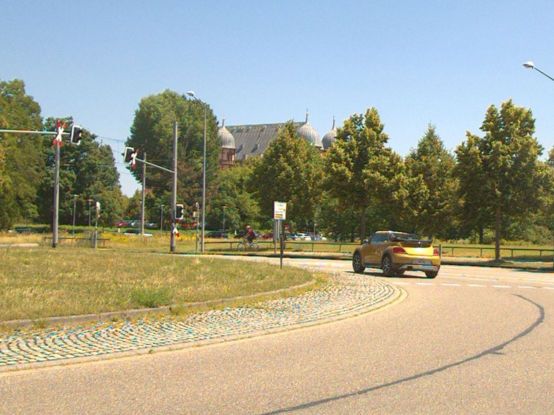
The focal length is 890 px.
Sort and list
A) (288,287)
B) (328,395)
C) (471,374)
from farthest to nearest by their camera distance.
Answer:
(288,287)
(471,374)
(328,395)

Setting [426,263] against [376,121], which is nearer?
[426,263]

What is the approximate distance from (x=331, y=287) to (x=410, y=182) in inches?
1523

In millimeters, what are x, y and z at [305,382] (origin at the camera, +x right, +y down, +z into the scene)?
(268, 1599, 8502)

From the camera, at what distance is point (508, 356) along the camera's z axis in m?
10.5

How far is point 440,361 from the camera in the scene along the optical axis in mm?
10015

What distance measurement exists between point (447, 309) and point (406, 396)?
27.8 feet

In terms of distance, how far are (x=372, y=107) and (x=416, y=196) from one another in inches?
254

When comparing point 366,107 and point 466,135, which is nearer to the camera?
point 466,135

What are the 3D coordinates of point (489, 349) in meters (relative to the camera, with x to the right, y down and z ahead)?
(2.68, 1.72, 10.98)

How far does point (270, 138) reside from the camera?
70621 mm

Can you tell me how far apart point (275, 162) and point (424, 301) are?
50.4 metres

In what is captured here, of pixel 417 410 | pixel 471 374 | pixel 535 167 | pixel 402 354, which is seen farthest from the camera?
pixel 535 167

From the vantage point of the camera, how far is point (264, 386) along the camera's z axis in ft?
26.7

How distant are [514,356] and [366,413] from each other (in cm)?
399

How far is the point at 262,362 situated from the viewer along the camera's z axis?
956 centimetres

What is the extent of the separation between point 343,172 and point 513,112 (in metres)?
11.0

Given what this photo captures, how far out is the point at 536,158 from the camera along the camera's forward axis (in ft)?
159

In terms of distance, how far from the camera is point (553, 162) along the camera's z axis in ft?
184

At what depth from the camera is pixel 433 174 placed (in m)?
62.3

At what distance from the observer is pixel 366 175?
56.2 metres

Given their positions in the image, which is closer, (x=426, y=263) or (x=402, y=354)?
(x=402, y=354)

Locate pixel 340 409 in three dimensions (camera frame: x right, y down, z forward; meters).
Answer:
(0.52, 1.60, 7.32)
